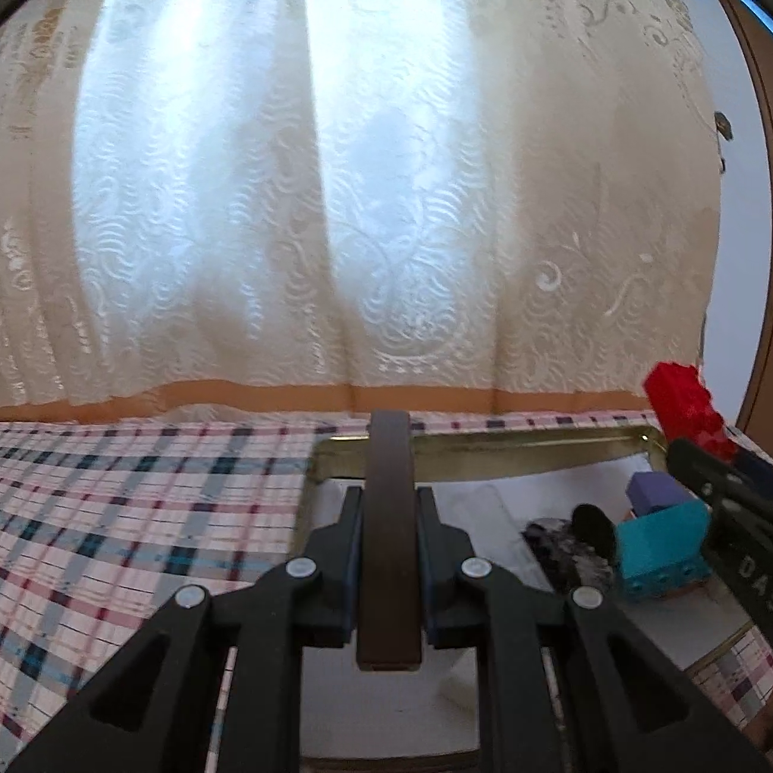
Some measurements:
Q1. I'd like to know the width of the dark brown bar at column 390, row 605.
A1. 15 millimetres

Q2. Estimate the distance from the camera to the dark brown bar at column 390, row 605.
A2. 80 millimetres

